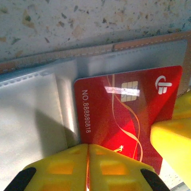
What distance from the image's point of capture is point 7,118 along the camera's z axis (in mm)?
56

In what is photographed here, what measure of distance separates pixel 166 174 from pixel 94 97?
0.532ft

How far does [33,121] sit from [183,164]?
0.074 meters

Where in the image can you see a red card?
(118, 119)

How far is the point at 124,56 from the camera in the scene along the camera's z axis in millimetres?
75

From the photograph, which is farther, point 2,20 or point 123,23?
point 123,23

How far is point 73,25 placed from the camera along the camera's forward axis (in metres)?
0.065

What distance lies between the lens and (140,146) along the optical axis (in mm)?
97

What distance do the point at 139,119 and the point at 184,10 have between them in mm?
66

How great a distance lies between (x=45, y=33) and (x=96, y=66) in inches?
1.00

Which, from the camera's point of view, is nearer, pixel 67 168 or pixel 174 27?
pixel 67 168

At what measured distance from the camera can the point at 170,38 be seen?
0.084 meters

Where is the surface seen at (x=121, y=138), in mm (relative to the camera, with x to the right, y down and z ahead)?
(15, 25, 90)

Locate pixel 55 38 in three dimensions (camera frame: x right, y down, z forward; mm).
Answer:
(-17, -24, 64)

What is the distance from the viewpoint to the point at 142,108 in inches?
3.29

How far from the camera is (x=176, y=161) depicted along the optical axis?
0.081 metres

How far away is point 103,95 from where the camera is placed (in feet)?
0.244
